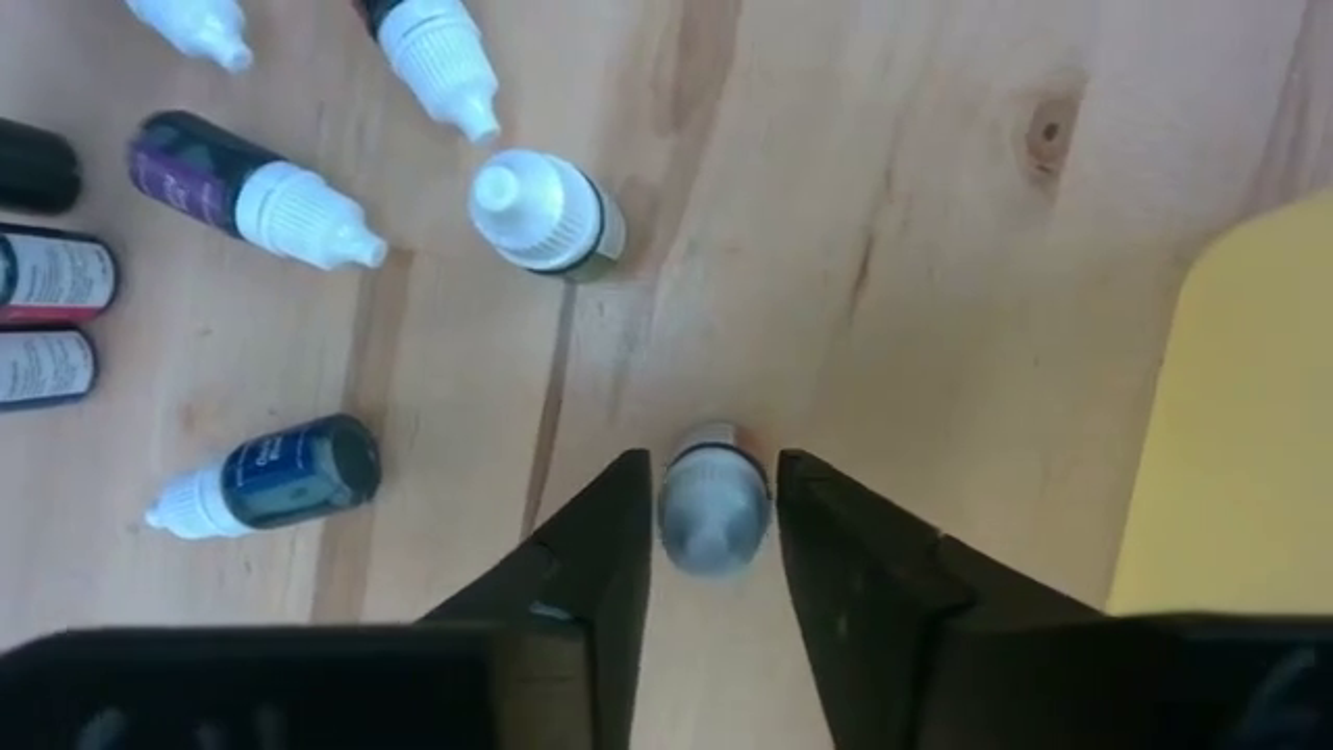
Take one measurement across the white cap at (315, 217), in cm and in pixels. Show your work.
Actual size: about 1.5 cm
Endpoints: (296, 257), (330, 188)
Size in the image = sqrt((330 - 296)^2 + (257 - 188)^2) = 77 px
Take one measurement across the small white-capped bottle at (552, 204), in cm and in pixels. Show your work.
Actual size: about 1.6 cm
Endpoints: (523, 265), (571, 168)
Size in the image = sqrt((571 - 523)^2 + (265 - 168)^2) = 108 px
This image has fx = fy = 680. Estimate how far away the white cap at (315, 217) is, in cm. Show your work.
Depth = focal length * actual size / size in the image = 680 * 1.5 / 77 = 13.2 cm
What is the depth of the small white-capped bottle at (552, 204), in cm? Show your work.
Depth = focal length * actual size / size in the image = 680 * 1.6 / 108 = 10.1 cm
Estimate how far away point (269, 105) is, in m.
0.140
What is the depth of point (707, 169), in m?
0.131
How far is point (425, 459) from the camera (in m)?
0.142
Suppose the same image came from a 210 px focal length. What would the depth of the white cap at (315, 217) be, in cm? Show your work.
Depth = focal length * actual size / size in the image = 210 * 1.5 / 77 = 4.1 cm
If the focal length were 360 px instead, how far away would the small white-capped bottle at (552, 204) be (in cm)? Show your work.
Depth = focal length * actual size / size in the image = 360 * 1.6 / 108 = 5.3 cm
